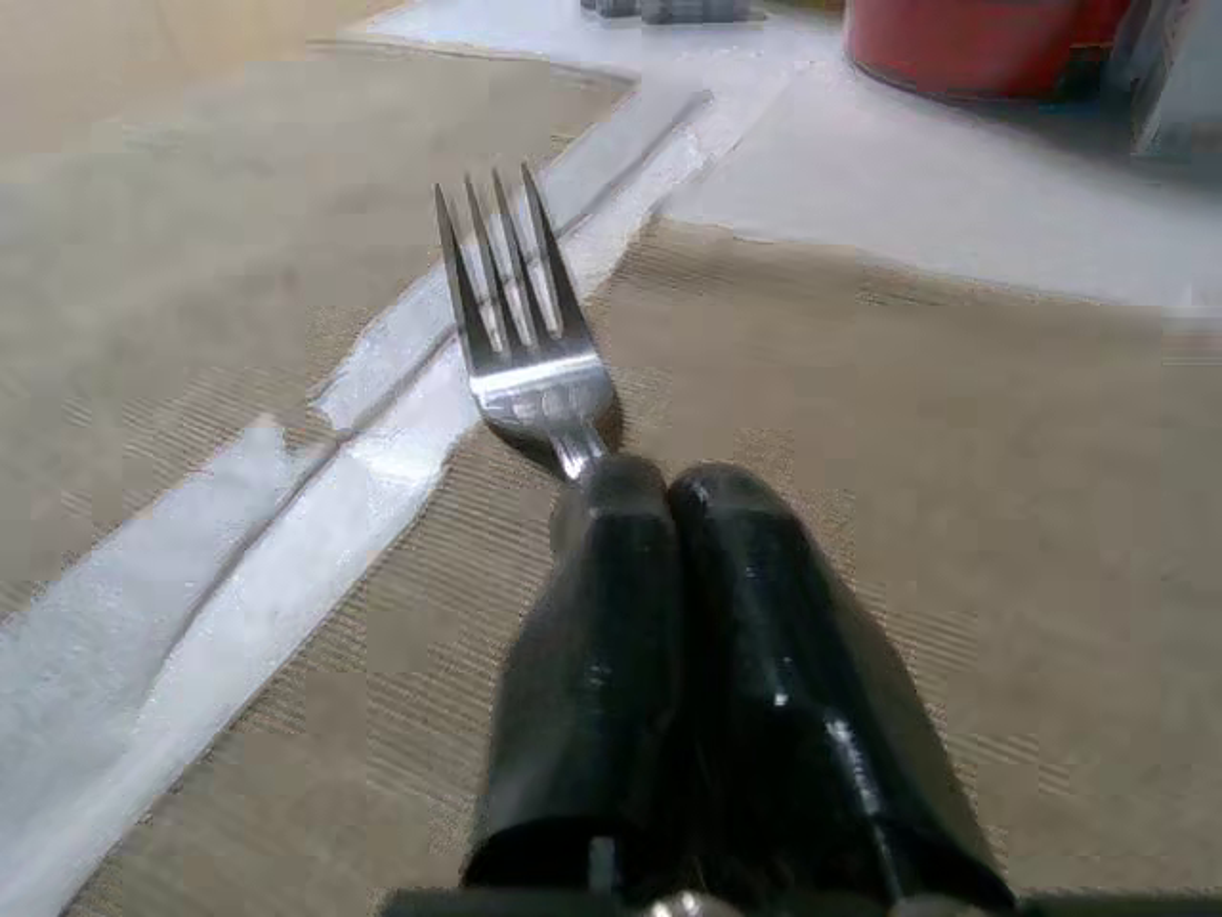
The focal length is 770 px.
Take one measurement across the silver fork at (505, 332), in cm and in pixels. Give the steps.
True span ≈ 2.6 cm
Edge pixels: (464, 349), (578, 305)
Span in the image = √((578 - 464)² + (349 - 305)²) = 122 px
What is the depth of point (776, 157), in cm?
22.3
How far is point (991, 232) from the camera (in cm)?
18.6
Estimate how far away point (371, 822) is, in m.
0.090
